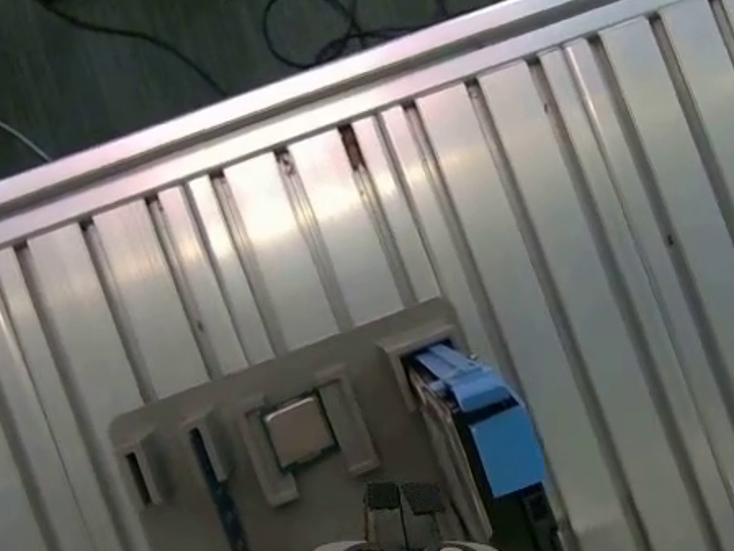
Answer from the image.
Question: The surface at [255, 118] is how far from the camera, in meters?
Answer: About 0.381 meters.

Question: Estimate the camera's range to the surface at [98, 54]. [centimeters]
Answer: About 119.6 centimeters.

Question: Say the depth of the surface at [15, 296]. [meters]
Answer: About 0.368 meters.

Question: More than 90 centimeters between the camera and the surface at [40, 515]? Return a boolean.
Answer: False

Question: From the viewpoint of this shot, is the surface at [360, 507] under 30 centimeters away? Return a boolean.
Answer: False

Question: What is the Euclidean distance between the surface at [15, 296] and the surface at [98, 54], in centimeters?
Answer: About 97.9 centimeters.

